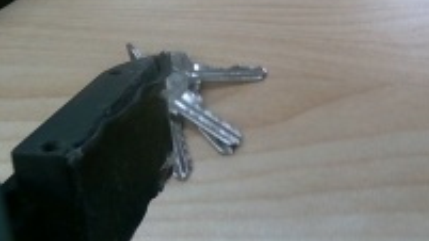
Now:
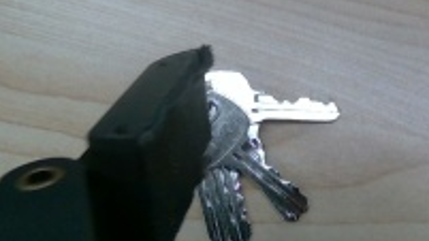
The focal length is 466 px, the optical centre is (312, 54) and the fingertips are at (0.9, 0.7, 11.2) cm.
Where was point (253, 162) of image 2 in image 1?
[194, 116]
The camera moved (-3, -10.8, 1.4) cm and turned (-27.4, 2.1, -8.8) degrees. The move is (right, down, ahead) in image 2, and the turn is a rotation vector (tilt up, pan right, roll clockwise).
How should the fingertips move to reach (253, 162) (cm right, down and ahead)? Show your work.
In image 1: (194, 116)
Lens distortion: small
Corrected for the turn = (194, 116) rotated by (27.4, -2.1, 8.8) degrees = (177, -136)
Parallax in y = -136 - 162 = -298 px
Pixels from centre = -136 - 54 = -190 px
Depth = (focal length * move down - pixels from centre * move ahead) / parallax = (466 * (-10.8) - (-190) * 1.4) / (-298) = (-5032.8 - (-266)) / (-298) = -4766.8 / (-298) = 16.0 cm
Right of the camera = (x - centre x) * depth / focal length = (253 - 312) * 16.0 / 466 = -2.0 cm
Down from the camera = (y - centre y) * depth / focal length = (162 - 54) * 16.0 / 466 = 3.7 cm
From the fingertips = (right, down, depth) - fingertips = (-2.0, 3.7, 16.0) - (0.9, 0.7, 11.2) = (-2.9, 3.0, 4.8) cm
Would the fingertips close on that exact spot? no
